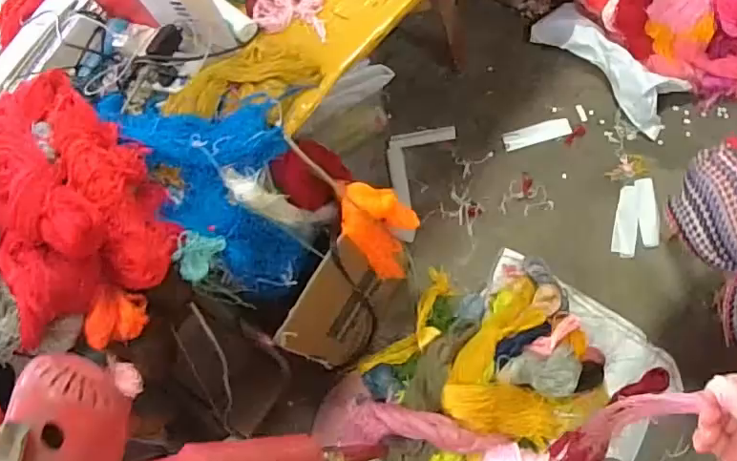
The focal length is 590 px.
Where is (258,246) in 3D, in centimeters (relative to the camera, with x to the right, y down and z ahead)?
(-17.2, 2.2, 90.1)

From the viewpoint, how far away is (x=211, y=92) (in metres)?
0.866

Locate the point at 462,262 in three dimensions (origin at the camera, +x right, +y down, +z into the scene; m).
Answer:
(0.213, 0.073, 1.316)

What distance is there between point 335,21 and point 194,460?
0.693 meters

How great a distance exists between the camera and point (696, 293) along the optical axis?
3.766ft

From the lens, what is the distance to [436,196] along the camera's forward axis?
137.6cm

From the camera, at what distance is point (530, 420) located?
3.638ft

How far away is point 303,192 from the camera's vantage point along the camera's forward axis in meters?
1.110

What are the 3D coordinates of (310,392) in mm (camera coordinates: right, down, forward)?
(-144, 363, 1312)

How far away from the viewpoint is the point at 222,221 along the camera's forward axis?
2.772ft

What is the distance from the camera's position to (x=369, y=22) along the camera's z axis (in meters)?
0.917

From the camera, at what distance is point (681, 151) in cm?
124.7

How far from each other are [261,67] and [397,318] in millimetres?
716

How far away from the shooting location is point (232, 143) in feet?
2.702

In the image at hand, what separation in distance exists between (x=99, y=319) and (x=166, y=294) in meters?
0.341
